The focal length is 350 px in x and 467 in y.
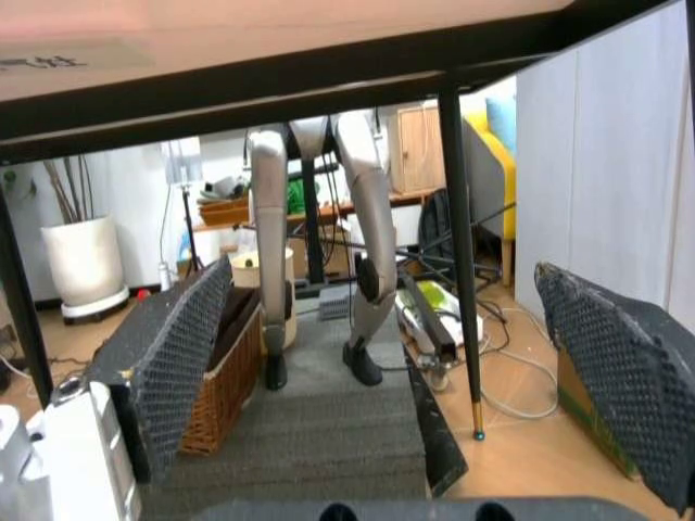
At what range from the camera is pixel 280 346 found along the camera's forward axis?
1.140 m

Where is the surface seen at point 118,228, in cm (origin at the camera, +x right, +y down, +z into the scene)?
(-168.9, -18.2, 257.5)

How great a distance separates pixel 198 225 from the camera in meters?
2.299

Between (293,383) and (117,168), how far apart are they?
2.132 m

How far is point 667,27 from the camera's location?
0.902m

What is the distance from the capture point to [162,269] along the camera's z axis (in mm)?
2398

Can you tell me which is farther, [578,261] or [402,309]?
[402,309]

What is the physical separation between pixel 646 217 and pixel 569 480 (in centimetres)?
60.4

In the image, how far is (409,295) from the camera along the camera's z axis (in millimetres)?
1751

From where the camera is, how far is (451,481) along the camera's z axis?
88.0 cm

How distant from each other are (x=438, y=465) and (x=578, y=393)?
19.19 inches

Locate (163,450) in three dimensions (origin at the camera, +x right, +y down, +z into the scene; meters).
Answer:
(-0.042, 0.032, 0.079)

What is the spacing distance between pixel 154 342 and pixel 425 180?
2.295m

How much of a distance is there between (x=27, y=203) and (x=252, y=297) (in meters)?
2.409

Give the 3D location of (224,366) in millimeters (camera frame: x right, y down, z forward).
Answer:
(-340, 219, 972)

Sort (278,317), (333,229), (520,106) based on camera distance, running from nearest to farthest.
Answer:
(278,317) → (520,106) → (333,229)

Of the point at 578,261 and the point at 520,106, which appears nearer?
the point at 578,261

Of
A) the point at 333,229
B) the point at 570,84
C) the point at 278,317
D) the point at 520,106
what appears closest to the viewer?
the point at 278,317

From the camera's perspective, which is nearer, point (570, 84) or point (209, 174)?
point (570, 84)

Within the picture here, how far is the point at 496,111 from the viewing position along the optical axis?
2117 mm

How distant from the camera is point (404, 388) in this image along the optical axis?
1.105 meters

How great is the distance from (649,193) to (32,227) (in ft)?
11.666

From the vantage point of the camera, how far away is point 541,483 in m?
0.895
